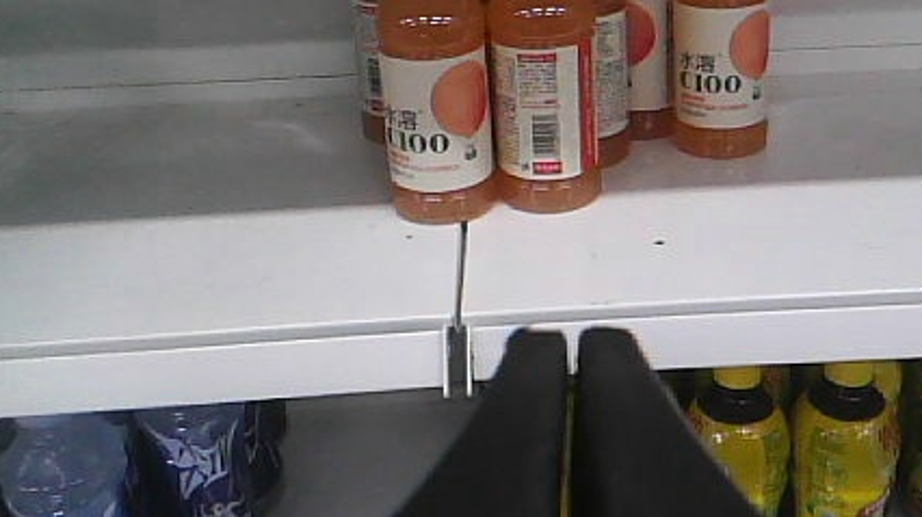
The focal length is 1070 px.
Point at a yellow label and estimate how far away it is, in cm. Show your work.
Location: (845, 459)
Edges: (797, 496), (886, 496)
Span in the image = 886 − 797 = 89 px
True span ≈ 5.5 cm
Depth = focal length × true span ÷ span in the image = 1070 × 5.5 ÷ 89 = 66.1 cm
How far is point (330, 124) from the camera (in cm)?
79.5
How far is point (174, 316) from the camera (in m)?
0.557
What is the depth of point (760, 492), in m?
0.676
